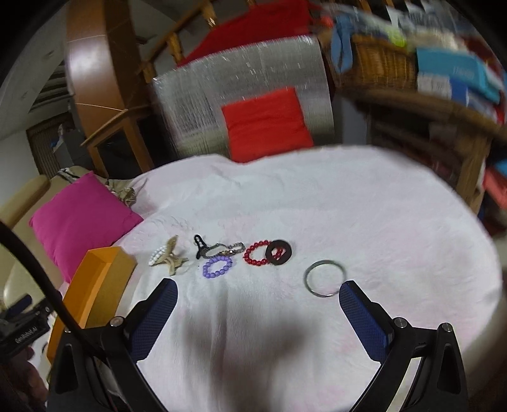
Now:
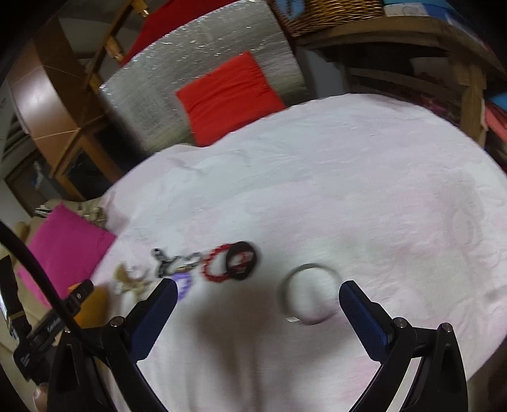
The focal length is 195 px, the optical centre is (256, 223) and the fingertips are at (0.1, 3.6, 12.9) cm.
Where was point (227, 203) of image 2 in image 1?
[266, 213]
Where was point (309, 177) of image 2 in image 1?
[330, 207]
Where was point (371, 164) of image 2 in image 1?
[375, 207]
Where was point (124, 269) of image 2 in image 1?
[172, 242]
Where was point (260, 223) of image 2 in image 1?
[292, 231]
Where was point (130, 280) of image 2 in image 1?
[173, 254]
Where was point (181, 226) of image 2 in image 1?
[222, 222]
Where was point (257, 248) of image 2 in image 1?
[289, 246]
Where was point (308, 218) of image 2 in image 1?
[328, 234]
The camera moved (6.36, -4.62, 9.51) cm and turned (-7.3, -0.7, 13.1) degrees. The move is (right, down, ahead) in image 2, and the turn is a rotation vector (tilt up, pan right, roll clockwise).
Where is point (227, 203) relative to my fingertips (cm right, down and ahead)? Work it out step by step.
In image 1: (266, 213)
Lens distortion: small
Corrected for the turn = (266, 213) rotated by (7.3, 0.7, -13.1) degrees = (263, 186)
Shift in x = 263 − 227 = 36 px
Pixels from centre = 263 − 256 = 7 px
Depth = (focal length × move right − pixels from centre × move ahead) ÷ shift = (195 × 6.36 − 7 × 9.51) ÷ 36 = (1240.2 − 66.57) ÷ 36 = 1173.63 ÷ 36 = 32.6 cm
Right of the camera ≈ -5.0 cm
Down from the camera ≈ -3.3 cm
From the fingertips = (right, down, depth) − fingertips = (-5.0, -3.3, 32.6) − (0.1, 3.6, 12.9) = (-5.1, -6.9, 19.7) cm
Would closing now pinch that exact spot? no
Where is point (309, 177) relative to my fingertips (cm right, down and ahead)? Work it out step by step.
In image 1: (330, 207)
Lens distortion: too large to triangulate
Depth by eye ≈ 27.6 cm
Right of the camera ≈ 7.8 cm
Down from the camera ≈ -6.8 cm
From the fingertips = (right, down, depth) − fingertips = (7.8, -6.8, 27.6) − (0.1, 3.6, 12.9) = (7.7, -10.4, 14.7) cm
Would closing now pinch that exact spot? no
